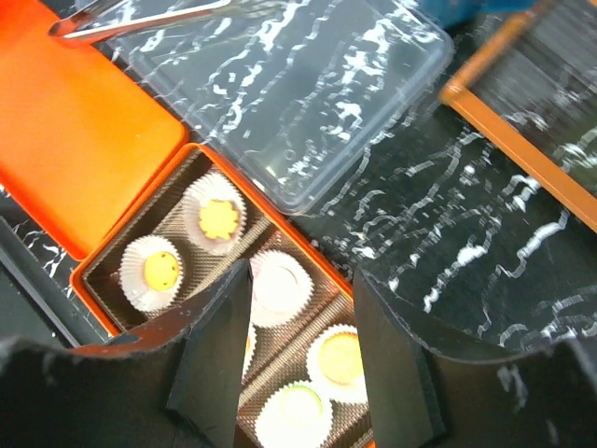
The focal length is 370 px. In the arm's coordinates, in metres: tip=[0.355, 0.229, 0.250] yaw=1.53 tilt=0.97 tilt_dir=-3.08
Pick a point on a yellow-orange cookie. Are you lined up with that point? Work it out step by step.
Yellow-orange cookie: pixel (340, 363)
Where the gripper would land, going straight down: (334, 267)
Error right in the picture ≈ 0.006 m
Error up in the picture ≈ -0.092 m
Picture right, in the arm's axes = (cos(yaw), sin(yaw)) = (cos(1.53), sin(1.53)) = (0.041, 0.999)
Picture up, in the arm's axes = (-sin(yaw), cos(yaw)) = (-0.999, 0.041)
Move = error right × picture right + error up × picture up = 0.006 × (0.041, 0.999) + (-0.092) × (-0.999, 0.041) = (0.092, 0.002) m
Target = tip + move = (0.355, 0.229) + (0.092, 0.002) = (0.447, 0.231) m
Distance to move = √(0.092² + 0.002²) = 0.092 m
Lined up (within 0.02 m)? 0.092 ≥ 0.02, so no
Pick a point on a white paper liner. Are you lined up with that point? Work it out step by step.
White paper liner: pixel (145, 299)
Where the gripper would land, going straight down: (334, 267)
Error right in the picture ≈ -0.204 m
Error up in the picture ≈ -0.033 m
Picture right, in the arm's axes = (cos(yaw), sin(yaw)) = (cos(1.53), sin(1.53)) = (0.041, 0.999)
Picture up, in the arm's axes = (-sin(yaw), cos(yaw)) = (-0.999, 0.041)
Move = error right × picture right + error up × picture up = -0.204 × (0.041, 0.999) + (-0.033) × (-0.999, 0.041) = (0.025, -0.205) m
Target = tip + move = (0.355, 0.229) + (0.025, -0.205) = (0.380, 0.024) m
Distance to move = √(0.025² + (-0.205)²) = 0.207 m
Lined up (within 0.02 m)? 0.207 ≥ 0.02, so no
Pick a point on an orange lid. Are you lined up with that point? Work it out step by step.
Orange lid: pixel (86, 137)
Where the gripper would land, going straight down: (334, 267)
Error right in the picture ≈ -0.300 m
Error up in the picture ≈ 0.158 m
Picture right, in the arm's axes = (cos(yaw), sin(yaw)) = (cos(1.53), sin(1.53)) = (0.041, 0.999)
Picture up, in the arm's axes = (-sin(yaw), cos(yaw)) = (-0.999, 0.041)
Move = error right × picture right + error up × picture up = -0.300 × (0.041, 0.999) + 0.158 × (-0.999, 0.041) = (-0.170, -0.293) m
Target = tip + move = (0.355, 0.229) + (-0.170, -0.293) = (0.185, -0.064) m
Distance to move = √((-0.170)² + (-0.293)²) = 0.339 m
Lined up (within 0.02 m)? 0.339 ≥ 0.02, so no
